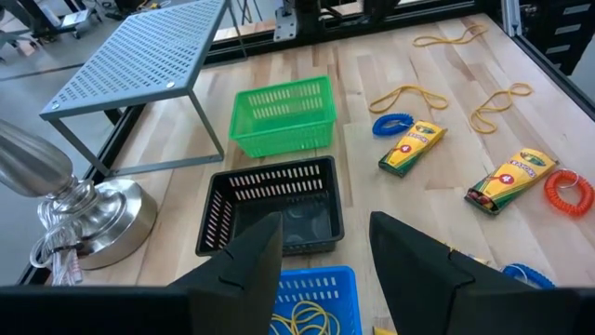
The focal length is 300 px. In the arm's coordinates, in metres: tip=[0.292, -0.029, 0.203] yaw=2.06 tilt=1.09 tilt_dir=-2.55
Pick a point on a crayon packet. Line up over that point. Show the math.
Crayon packet: at (493, 194)
Going straight down, the gripper lands: below the picture
Gap right in the picture ≈ 0.163 m
Gap up in the picture ≈ 0.141 m
Picture right, in the arm's axes = (cos(yaw), sin(yaw)) = (cos(2.06), sin(2.06)) = (-0.470, 0.883)
Picture up, in the arm's axes = (-sin(yaw), cos(yaw)) = (-0.883, -0.470)
Move = gap right · picture right + gap up · picture up = 0.163 · (-0.470, 0.883) + 0.141 · (-0.883, -0.470) = (-0.201, 0.078) m
Target = tip + move = (0.292, -0.029) + (-0.201, 0.078) = (0.091, 0.049) m
Distance to move = √((-0.201)² + 0.078²) = 0.216 m
Lined up to begin with (within 0.02 m)? 0.216 ≥ 0.02, so no
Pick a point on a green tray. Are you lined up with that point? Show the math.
Green tray: at (284, 116)
Going straight down, the gripper lands: below the picture
Gap right in the picture ≈ -0.081 m
Gap up in the picture ≈ 0.347 m
Picture right, in the arm's axes = (cos(yaw), sin(yaw)) = (cos(2.06), sin(2.06)) = (-0.470, 0.883)
Picture up, in the arm's axes = (-sin(yaw), cos(yaw)) = (-0.883, -0.470)
Move = gap right · picture right + gap up · picture up = -0.081 · (-0.470, 0.883) + 0.347 · (-0.883, -0.470) = (-0.268, -0.235) m
Target = tip + move = (0.292, -0.029) + (-0.268, -0.235) = (0.024, -0.264) m
Distance to move = √((-0.268)² + (-0.235)²) = 0.356 m
Lined up (within 0.02 m)? 0.356 ≥ 0.02, so no
